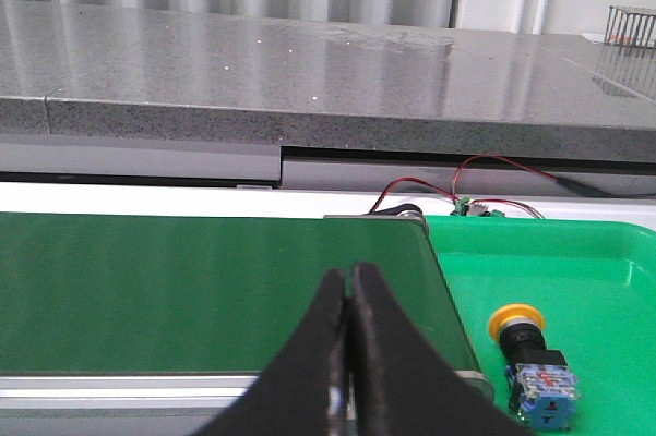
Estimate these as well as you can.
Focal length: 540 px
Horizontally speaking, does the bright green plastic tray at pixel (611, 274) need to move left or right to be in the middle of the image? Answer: Left.
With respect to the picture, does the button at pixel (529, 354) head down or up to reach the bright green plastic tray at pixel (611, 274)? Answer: Up.
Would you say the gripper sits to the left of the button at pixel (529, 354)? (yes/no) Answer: Yes.
